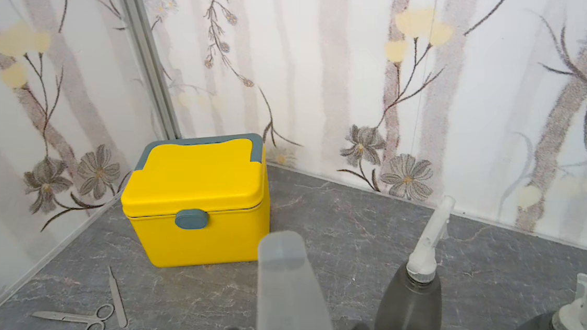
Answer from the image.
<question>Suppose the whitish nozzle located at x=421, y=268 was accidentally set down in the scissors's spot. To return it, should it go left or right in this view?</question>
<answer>Right.</answer>
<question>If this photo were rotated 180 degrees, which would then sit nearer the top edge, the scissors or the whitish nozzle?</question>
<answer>The scissors.</answer>
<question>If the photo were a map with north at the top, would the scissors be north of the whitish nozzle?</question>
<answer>No.</answer>
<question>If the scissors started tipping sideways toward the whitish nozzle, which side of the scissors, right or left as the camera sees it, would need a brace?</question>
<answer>Right.</answer>
